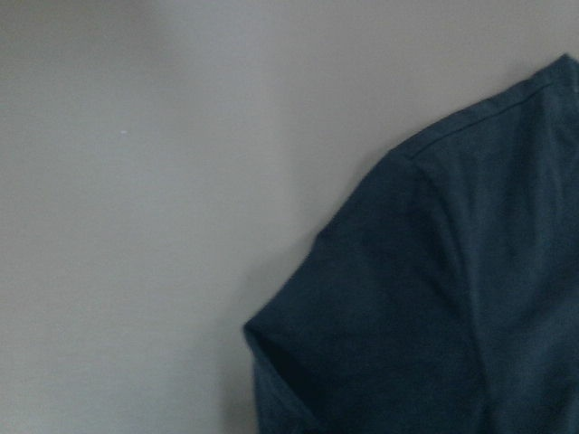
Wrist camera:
What's the straight distance from the point at (180, 170) over to the point at (411, 118) in cm? A rough figure will do. Number only. 13
How much distance separates the camera from the point at (180, 170) in cm? A rough figure will do. Number only. 22
Now find how far the point at (270, 358) is from the point at (139, 151). (in cm) A rough figure will do. Number only. 13
How far does the point at (270, 358) lie from the point of view of this shot in cm? A rough figure will do. Number only. 20
